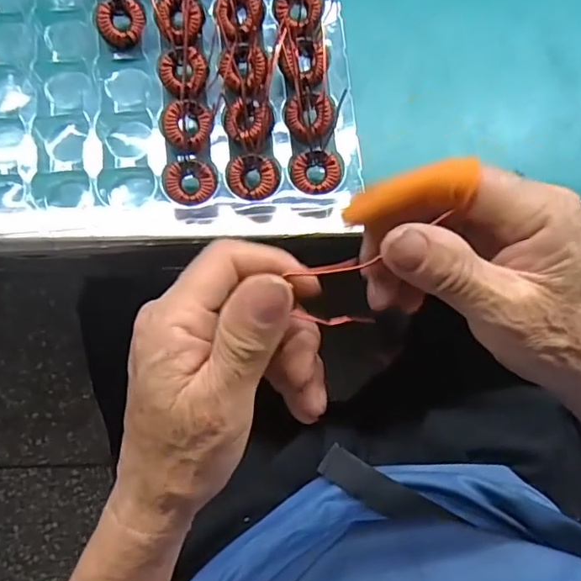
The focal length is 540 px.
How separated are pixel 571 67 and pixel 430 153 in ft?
0.354

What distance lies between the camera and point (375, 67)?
1.079ft

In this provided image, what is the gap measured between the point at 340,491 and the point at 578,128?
28.6 cm

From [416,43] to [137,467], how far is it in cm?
28.7

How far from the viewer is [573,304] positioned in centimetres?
20.9

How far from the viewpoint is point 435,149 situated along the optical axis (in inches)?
12.66

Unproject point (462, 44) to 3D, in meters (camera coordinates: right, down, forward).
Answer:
(0.105, -0.150, 0.337)

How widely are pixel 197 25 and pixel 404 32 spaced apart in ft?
0.406

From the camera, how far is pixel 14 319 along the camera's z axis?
39.29 inches

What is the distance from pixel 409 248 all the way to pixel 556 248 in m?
0.057

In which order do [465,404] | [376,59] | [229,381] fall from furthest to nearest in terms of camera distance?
[465,404] > [376,59] > [229,381]

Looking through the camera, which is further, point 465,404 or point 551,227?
point 465,404

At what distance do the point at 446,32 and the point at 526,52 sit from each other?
0.169 feet

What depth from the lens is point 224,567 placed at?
377 mm

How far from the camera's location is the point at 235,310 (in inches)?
7.38

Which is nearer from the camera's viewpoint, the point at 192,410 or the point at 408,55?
the point at 192,410

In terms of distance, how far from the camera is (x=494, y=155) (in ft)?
1.059

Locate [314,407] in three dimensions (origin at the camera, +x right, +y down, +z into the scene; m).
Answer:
(0.011, 0.053, 0.240)

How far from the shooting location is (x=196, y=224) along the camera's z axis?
1.016 feet

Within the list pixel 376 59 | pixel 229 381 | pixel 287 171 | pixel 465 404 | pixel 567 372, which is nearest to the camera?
pixel 229 381

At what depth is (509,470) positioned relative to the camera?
0.387 m

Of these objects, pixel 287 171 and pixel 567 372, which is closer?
pixel 567 372

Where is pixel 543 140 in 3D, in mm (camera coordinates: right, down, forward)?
(151, -89, 327)
